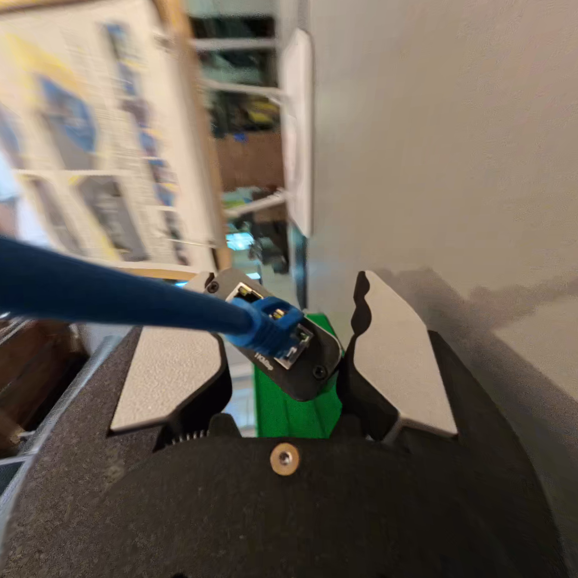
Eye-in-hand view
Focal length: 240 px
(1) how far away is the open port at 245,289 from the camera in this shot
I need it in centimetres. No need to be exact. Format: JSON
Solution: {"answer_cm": 10}
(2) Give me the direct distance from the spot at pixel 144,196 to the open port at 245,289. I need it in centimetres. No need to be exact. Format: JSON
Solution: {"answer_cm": 31}
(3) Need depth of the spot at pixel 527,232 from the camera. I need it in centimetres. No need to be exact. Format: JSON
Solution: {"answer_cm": 8}
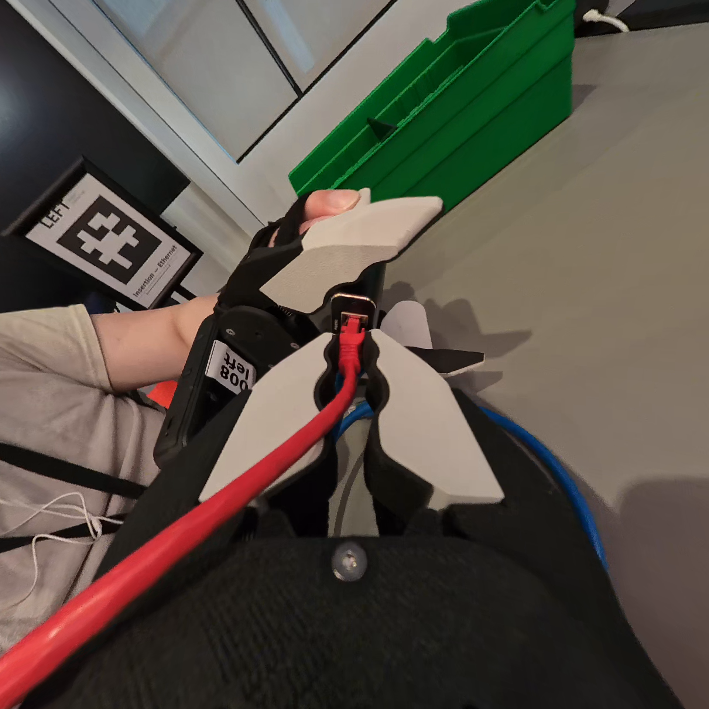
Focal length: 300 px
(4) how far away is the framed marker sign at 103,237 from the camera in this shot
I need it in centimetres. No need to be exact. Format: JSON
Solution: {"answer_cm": 73}
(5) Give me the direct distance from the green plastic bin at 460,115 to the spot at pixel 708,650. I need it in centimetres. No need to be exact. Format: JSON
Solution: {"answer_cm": 35}
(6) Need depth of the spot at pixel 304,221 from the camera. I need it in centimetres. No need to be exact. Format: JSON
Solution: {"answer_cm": 15}
